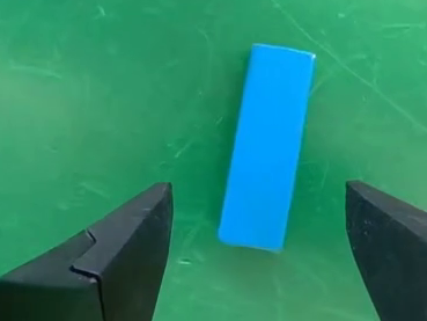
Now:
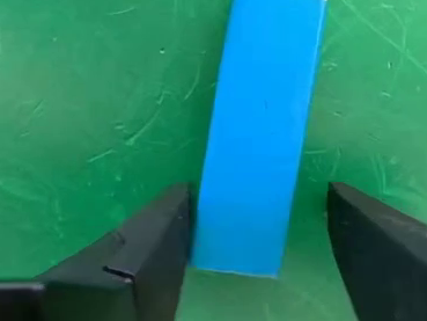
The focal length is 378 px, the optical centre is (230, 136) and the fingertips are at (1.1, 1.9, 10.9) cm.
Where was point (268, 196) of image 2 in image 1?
[274, 193]
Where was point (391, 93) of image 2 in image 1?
[366, 118]
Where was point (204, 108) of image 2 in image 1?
[230, 131]
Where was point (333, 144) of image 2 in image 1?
[323, 156]
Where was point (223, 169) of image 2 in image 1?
[244, 173]
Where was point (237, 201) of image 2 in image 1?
[254, 194]
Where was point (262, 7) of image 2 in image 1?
[270, 63]
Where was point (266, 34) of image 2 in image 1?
[273, 81]
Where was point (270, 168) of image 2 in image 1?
[275, 174]
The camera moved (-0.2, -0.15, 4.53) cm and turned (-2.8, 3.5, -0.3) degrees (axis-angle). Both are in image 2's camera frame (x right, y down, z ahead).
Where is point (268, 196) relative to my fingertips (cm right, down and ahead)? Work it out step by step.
In image 1: (274, 193)
Lens distortion: small
With the camera's turn undone = (274, 193) rotated by (2.8, -3.5, 0.3) degrees = (250, 174)
Shift in y = 174 - 196 = -22 px
Pixels from centre = 174 - 136 = 38 px
Depth = (focal length * move down - pixels from centre * move ahead) / shift = (378 * (-0.15) - 38 * 4.53) / (-22) = (-56.7 - 172.14) / (-22) = -228.84 / (-22) = 10.4 cm
Right of the camera = (x - centre x) * depth / focal length = (268 - 230) * 10.4 / 378 = 1.0 cm
Down from the camera = (y - centre y) * depth / focal length = (196 - 136) * 10.4 / 378 = 1.7 cm
From the fingertips = (right, down, depth) - fingertips = (1.0, 1.7, 10.4) - (1.1, 1.9, 10.9) = (-0.1, -0.2, -0.5) cm
Is that point where the fingertips would close? yes
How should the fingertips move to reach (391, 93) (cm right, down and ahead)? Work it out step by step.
In image 1: (366, 118)
Lens distortion: small
With the camera's turn undone = (366, 118) rotated by (2.8, -3.5, 0.3) degrees = (341, 101)
Shift in x = 341 - 391 = -50 px
Pixels from centre = 341 - 230 = 111 px
Depth = (focal length * move right - pixels from centre * move ahead) / shift = (378 * (-0.2) - 111 * 4.53) / (-50) = (-75.6 - 502.83) / (-50) = -578.43 / (-50) = 11.6 cm
Right of the camera = (x - centre x) * depth / focal length = (391 - 230) * 11.6 / 378 = 4.9 cm
Down from the camera = (y - centre y) * depth / focal length = (93 - 136) * 11.6 / 378 = -1.3 cm
From the fingertips = (right, down, depth) - fingertips = (4.9, -1.3, 11.6) - (1.1, 1.9, 10.9) = (3.8, -3.2, 0.7) cm
Is that point where the fingertips would close? no
